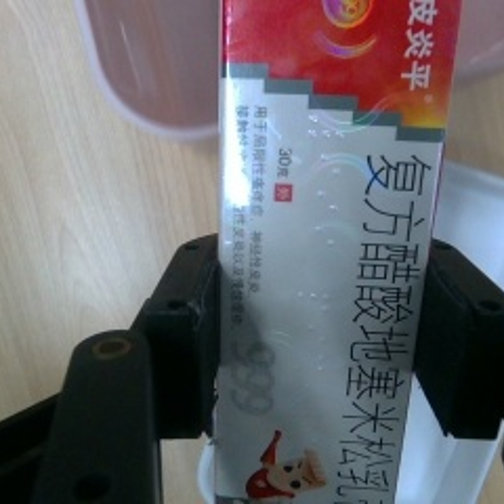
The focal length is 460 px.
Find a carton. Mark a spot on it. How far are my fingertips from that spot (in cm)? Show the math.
Where the fingertips would meet: at (302, 278), depth ≈ 11.2 cm
Carton: at (337, 66), depth ≈ 6.9 cm
Ahead = object depth - fingertip depth = 6.9 - 11.2 = -4.3 cm
Right of the fingertips ≈ 0.2 cm
Down from the fingertips ≈ -3.5 cm
Distance = sqrt(ahead^2 + right^2 + down^2) = sqrt((-4.3)^2 + 0.2^2 + (-3.5)^2) = 5.5 cm
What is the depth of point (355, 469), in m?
0.09
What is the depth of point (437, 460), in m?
0.29
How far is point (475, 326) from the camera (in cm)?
6.7
